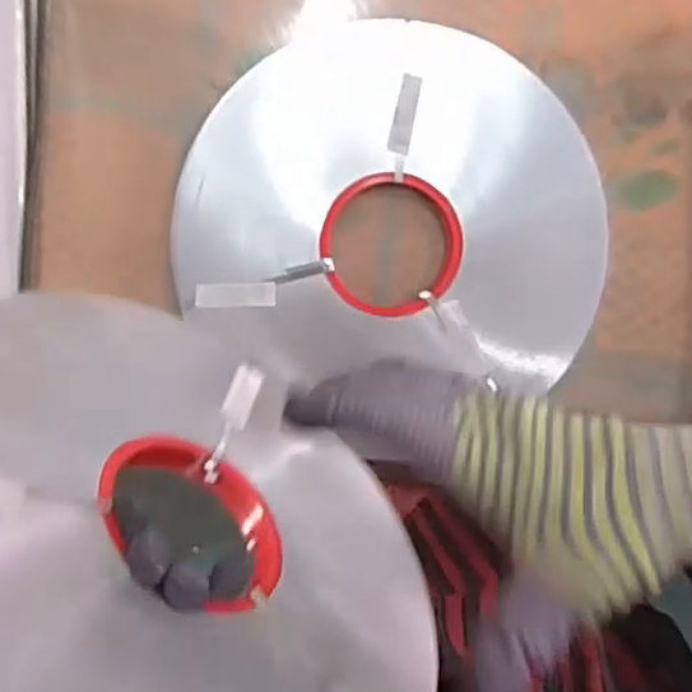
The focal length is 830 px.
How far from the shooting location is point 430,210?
55.4 cm

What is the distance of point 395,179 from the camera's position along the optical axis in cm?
54.2

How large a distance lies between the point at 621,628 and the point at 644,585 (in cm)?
26.5

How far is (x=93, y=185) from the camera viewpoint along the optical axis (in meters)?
0.545

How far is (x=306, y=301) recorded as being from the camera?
53.6 centimetres

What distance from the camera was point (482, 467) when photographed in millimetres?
298

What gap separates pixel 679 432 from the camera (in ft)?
1.017

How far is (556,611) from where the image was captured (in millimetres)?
285

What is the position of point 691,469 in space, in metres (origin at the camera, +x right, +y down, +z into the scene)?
(0.119, 0.044, 0.293)

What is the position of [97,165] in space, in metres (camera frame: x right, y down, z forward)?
(-0.165, -0.118, 0.545)

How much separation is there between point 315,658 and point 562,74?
39.7 cm

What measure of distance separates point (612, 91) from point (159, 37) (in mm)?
296

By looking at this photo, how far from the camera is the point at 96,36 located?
21.04 inches

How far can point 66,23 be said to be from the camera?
53.2cm

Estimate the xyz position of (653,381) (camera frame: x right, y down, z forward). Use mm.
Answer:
(205, 25, 568)
